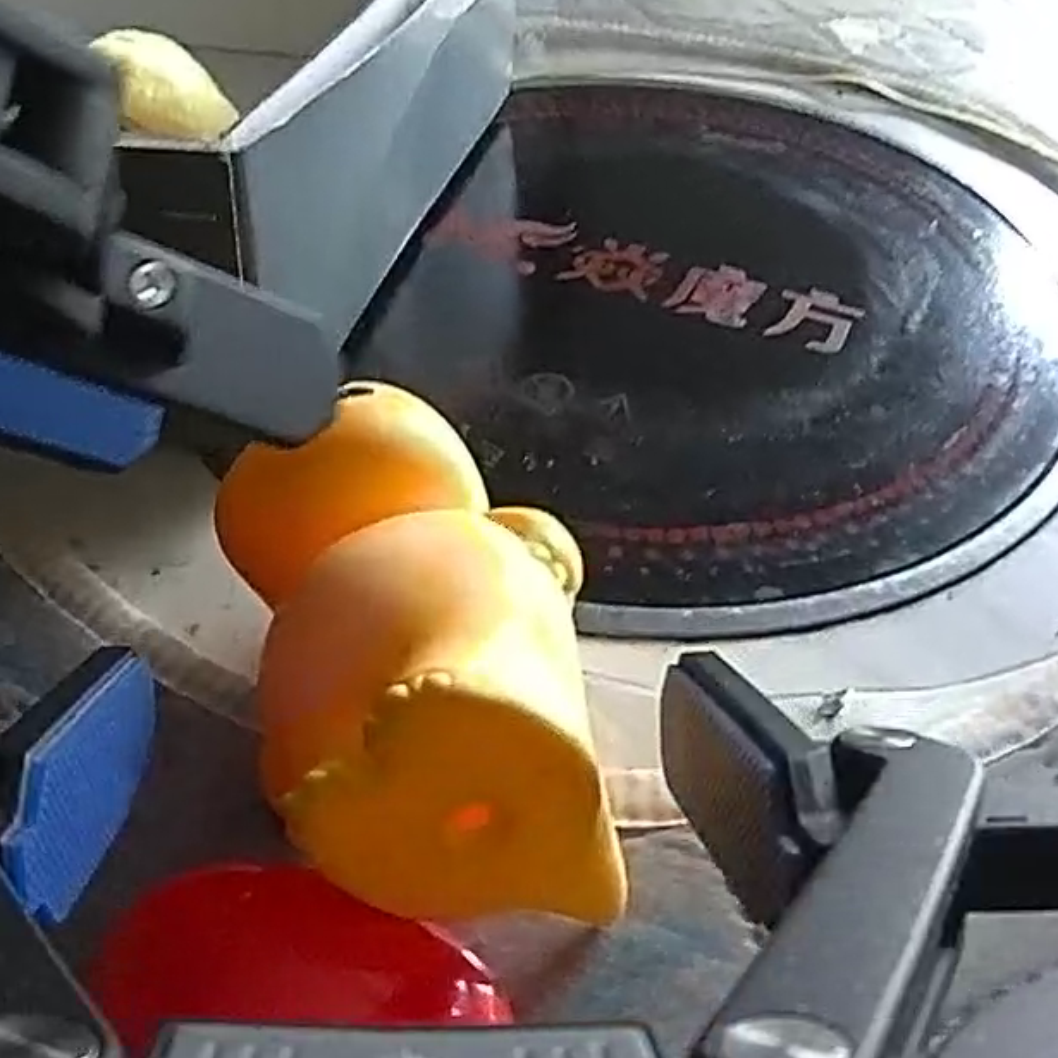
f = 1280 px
Query: Grasp planning: width of the orange toy seen at (429, 754)?
A: 1.9 centimetres B: 4.1 centimetres
Result: B: 4.1 centimetres
Query: Which one's nearer, the round dark inset seen at (735, 334) or the orange toy seen at (429, 754)?
A: the round dark inset B: the orange toy
Result: B: the orange toy
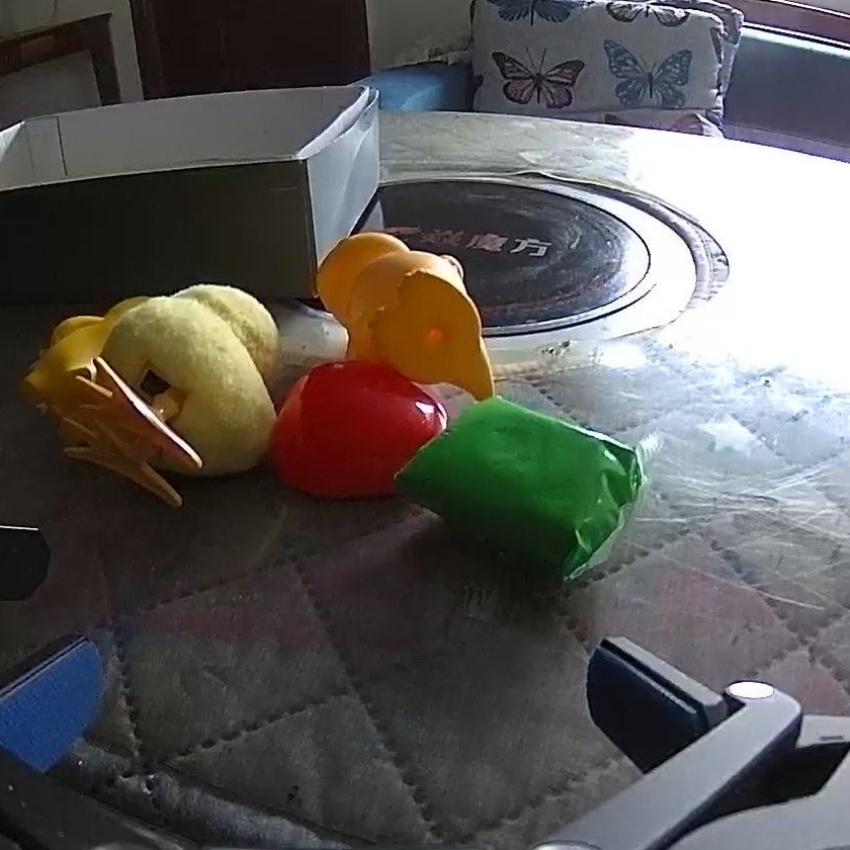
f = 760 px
Query: Grasp planning: width of the yellow chick seen at (200, 351)?
A: 5.8 centimetres B: 21.1 centimetres C: 11.0 centimetres
Result: A: 5.8 centimetres
Query: Which one's nearer, the box seen at (99, 205) or the round dark inset seen at (543, 260)?
A: the box B: the round dark inset
Result: A: the box
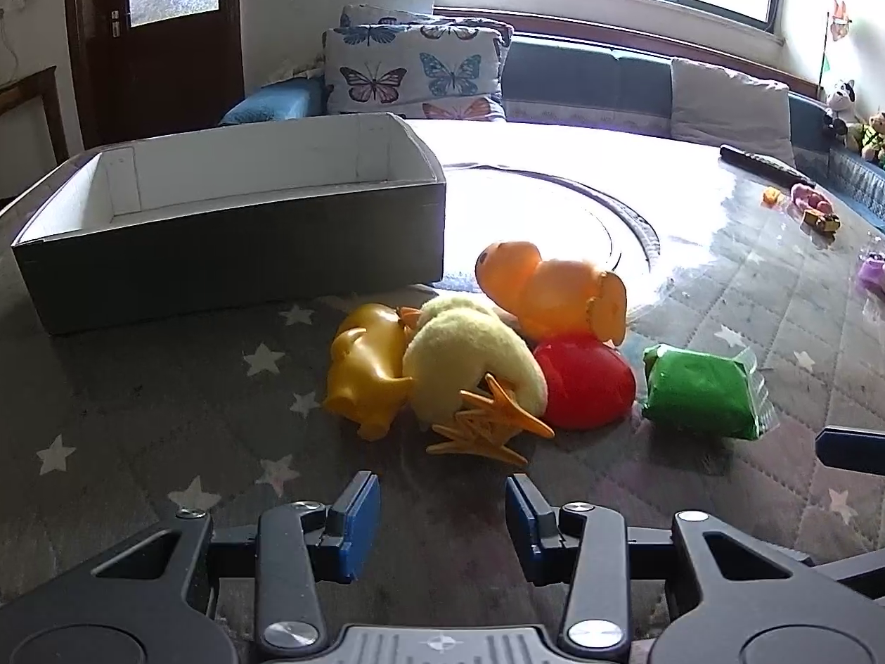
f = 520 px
Query: Which one's nearer, the yellow chick seen at (461, 341) or the round dark inset seen at (74, 662)?
A: the yellow chick B: the round dark inset
Result: B: the round dark inset
